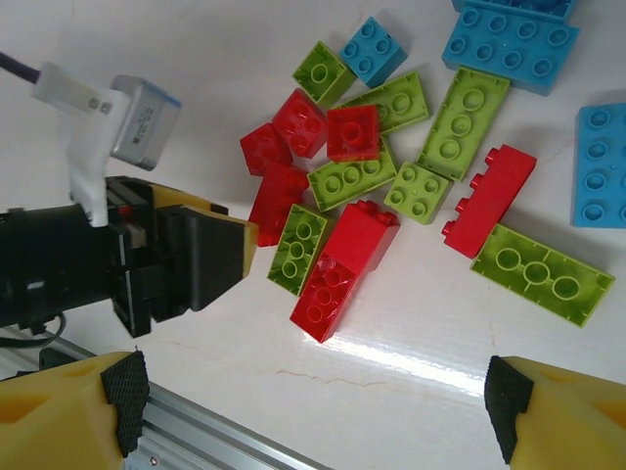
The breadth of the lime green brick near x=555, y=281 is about 3.0 cm.
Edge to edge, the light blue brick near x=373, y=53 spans 3.6 cm.
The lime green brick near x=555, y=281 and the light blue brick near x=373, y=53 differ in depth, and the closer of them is the lime green brick.
